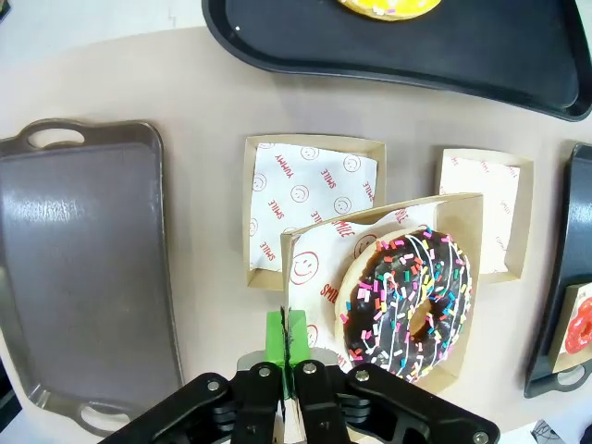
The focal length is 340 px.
> Checking: how far is the spot at pixel x=207, y=403 from my camera right now?
About 0.089 metres.
> From the camera's point of view, is the spot at pixel x=263, y=222 more than 0.18 metres away?
Yes.
> From where this photo was taken, how far away is the spot at pixel x=267, y=306?
The depth is 0.355 metres.
> Please give distance of the spot at pixel x=207, y=403 from the spot at pixel x=301, y=180.
They're about 0.261 metres apart.
> Tell me the distance from the viewpoint to the spot at pixel x=532, y=227.
0.355 metres or so.
> Distance of the spot at pixel x=529, y=303 from the lens?
Estimated at 0.376 metres.
> What's the range from the camera to the spot at pixel x=45, y=361?
About 0.358 metres.
> Compute the depth of the spot at pixel x=301, y=180 in camera coordinates.
Around 0.329 metres.
